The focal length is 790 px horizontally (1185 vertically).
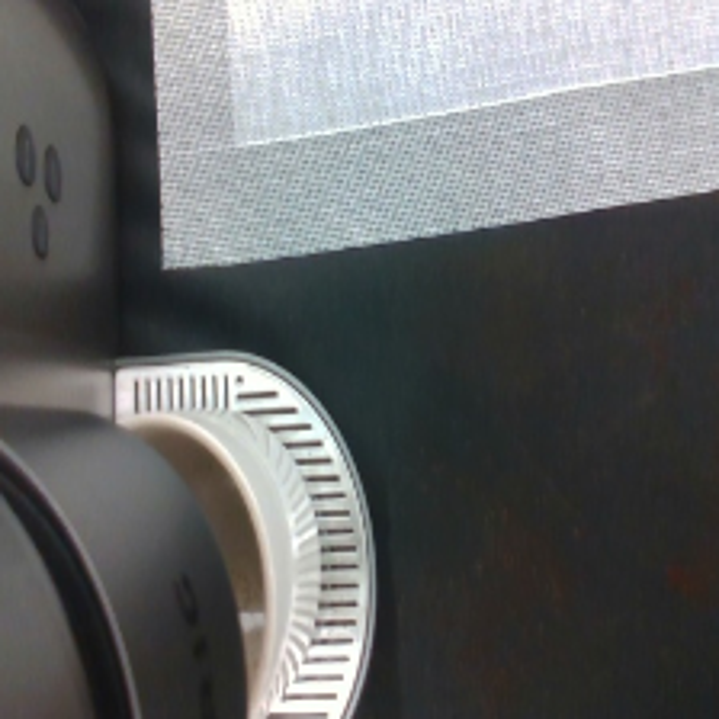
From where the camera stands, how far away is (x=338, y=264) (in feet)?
1.341

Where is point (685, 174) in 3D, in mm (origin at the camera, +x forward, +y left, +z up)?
(396, -156, 61)

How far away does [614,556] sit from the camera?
388 millimetres

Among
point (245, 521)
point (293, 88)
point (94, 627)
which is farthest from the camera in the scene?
point (293, 88)

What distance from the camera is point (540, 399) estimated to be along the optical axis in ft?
1.298

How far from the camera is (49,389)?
0.332 metres

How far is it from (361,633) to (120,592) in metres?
0.241

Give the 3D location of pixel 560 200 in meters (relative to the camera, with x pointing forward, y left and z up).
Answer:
(0.401, -0.096, 0.054)

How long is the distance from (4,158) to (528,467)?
0.252m

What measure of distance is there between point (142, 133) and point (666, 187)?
0.271m

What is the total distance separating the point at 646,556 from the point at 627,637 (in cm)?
2.8

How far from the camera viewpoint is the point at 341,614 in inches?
14.79

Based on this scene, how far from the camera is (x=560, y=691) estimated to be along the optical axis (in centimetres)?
38.7

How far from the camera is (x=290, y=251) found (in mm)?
411

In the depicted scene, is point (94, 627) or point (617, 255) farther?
point (617, 255)

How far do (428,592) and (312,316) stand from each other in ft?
0.363

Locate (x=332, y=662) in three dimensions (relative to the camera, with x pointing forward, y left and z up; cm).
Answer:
(37.5, 1.9, -9.6)

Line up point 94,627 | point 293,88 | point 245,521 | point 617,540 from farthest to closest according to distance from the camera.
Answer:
point 293,88
point 617,540
point 245,521
point 94,627

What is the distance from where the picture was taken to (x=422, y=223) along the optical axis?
40.7cm

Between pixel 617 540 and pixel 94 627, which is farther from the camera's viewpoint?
pixel 617 540

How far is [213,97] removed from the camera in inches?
16.57

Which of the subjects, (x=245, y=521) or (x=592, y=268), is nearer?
(x=245, y=521)

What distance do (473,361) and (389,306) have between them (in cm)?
4.7
